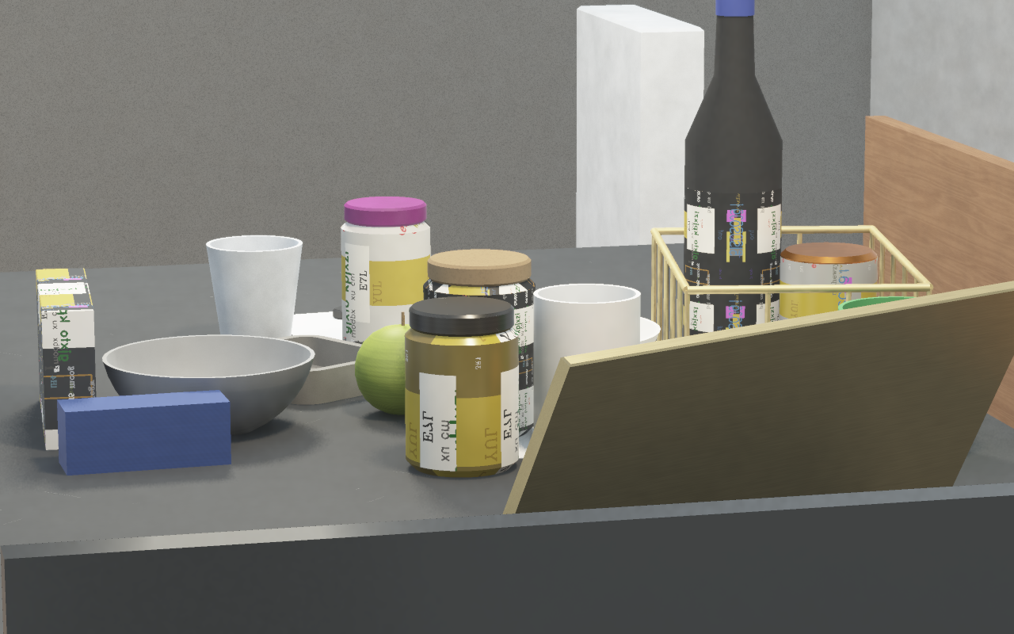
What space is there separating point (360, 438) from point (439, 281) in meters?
0.129

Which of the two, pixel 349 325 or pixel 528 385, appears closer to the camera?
pixel 528 385

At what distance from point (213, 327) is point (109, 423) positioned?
0.514 m

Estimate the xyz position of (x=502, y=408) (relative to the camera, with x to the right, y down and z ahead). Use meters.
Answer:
(-0.003, 0.063, 2.143)

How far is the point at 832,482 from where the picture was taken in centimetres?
176.4

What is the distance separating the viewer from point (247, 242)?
2603 millimetres

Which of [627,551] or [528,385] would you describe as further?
[528,385]

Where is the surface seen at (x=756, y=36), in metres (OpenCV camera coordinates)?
(0.491, -0.552, 6.173)

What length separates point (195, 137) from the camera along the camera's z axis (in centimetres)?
562.5

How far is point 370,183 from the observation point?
5.813 meters

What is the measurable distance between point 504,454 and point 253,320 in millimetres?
456

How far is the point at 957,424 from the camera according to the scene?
180.4 centimetres

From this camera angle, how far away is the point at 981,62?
19.686 ft

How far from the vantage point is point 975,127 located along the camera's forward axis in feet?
19.808

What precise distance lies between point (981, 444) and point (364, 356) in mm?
455

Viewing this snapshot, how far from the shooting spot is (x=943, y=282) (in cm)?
292.5

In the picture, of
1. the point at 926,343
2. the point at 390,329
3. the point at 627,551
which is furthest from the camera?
the point at 390,329

